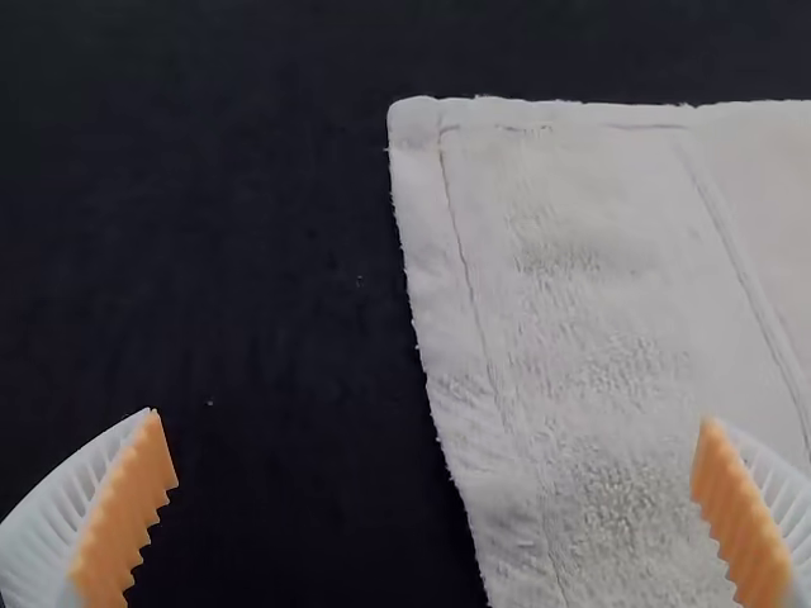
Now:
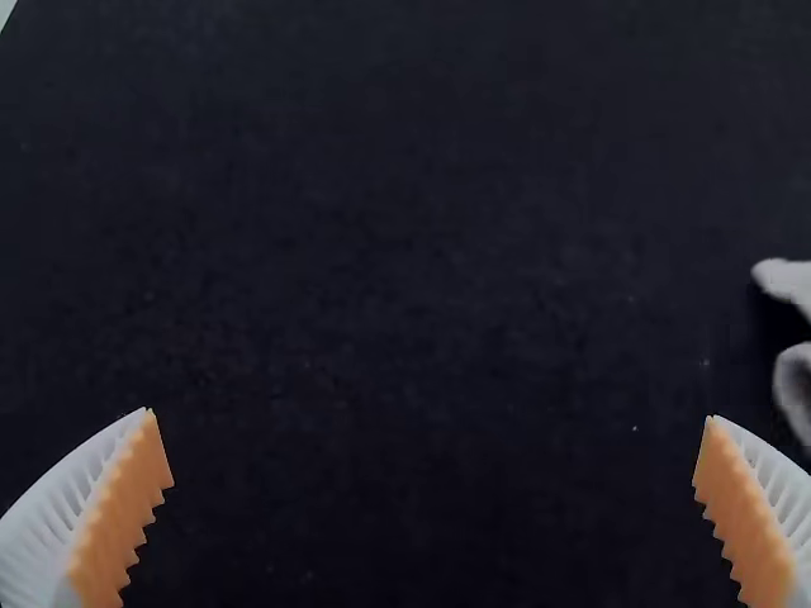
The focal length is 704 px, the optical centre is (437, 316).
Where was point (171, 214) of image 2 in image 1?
out of view
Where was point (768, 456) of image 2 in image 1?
on the gripper
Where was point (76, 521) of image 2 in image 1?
on the gripper
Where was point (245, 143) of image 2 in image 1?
[54, 266]
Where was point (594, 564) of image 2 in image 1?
out of view
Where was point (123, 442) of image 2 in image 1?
on the gripper
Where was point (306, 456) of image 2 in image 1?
out of view
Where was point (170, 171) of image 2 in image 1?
out of view
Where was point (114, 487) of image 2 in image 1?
on the gripper
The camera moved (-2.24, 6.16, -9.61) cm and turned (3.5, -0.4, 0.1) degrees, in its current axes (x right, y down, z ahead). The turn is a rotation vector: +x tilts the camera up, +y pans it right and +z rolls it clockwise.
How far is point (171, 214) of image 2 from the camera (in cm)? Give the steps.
Match in image 1: out of view, so can't triangulate
Depth by eye ≈ 22.7 cm
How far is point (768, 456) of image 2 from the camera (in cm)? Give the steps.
Match in image 1: it moves with the camera, so can't triangulate
Depth by eye ≈ 10.9 cm
